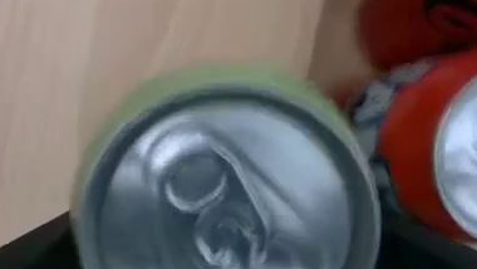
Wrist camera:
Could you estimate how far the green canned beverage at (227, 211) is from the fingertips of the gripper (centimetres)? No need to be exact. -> 3
